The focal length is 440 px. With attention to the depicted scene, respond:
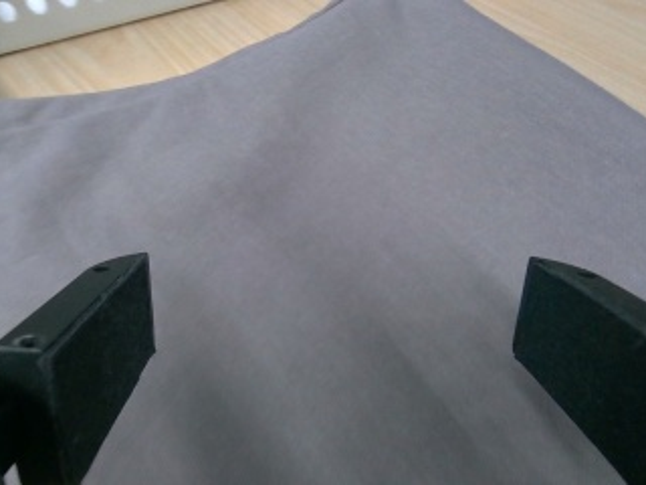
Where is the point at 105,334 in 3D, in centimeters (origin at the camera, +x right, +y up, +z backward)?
(-3.8, -1.6, -7.4)

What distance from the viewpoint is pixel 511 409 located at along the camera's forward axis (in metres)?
0.140

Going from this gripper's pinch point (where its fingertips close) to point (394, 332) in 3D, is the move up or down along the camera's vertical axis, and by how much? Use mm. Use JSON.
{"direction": "down", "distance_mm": 24}

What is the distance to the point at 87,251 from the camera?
0.533 ft

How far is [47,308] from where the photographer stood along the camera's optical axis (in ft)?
0.226

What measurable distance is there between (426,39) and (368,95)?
5.8cm

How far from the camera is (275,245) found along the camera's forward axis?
0.168 meters

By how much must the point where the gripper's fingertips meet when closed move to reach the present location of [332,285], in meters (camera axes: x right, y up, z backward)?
(0.003, -0.009, -0.047)

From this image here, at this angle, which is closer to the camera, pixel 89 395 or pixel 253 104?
pixel 89 395

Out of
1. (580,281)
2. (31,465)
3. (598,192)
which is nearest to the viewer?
(31,465)

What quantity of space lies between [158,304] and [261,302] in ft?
0.121

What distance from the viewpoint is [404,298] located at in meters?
0.159

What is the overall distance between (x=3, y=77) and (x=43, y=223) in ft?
0.344

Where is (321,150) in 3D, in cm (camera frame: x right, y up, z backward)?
(-0.1, 4.1, -19.5)

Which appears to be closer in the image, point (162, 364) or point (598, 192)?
point (162, 364)

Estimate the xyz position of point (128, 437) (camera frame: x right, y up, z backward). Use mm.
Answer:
(-60, -60, -129)

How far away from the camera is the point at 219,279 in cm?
15.9

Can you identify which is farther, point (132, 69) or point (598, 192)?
point (132, 69)

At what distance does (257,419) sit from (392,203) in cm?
9.7

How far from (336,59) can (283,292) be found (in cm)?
13.6

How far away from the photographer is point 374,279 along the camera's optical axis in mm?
162

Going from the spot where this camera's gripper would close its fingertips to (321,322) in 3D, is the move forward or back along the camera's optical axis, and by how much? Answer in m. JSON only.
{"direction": "forward", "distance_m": 0.040}

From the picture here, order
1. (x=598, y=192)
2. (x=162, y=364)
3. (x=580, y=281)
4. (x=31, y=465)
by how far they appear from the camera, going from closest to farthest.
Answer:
(x=31, y=465) → (x=580, y=281) → (x=162, y=364) → (x=598, y=192)

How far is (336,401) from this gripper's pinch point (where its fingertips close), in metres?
0.051

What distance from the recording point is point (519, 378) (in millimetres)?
146

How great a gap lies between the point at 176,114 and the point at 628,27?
0.248 meters

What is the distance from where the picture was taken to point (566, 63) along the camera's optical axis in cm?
23.4
